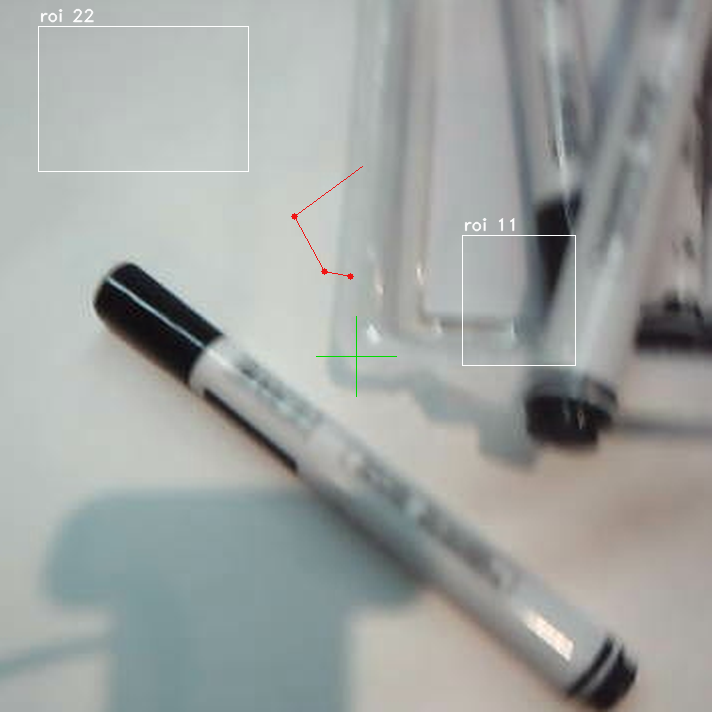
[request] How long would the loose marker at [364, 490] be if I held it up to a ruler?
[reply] I'd put the loose marker at [364, 490] at 14.2 cm.
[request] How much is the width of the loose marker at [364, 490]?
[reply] 1.5 cm, roughly.
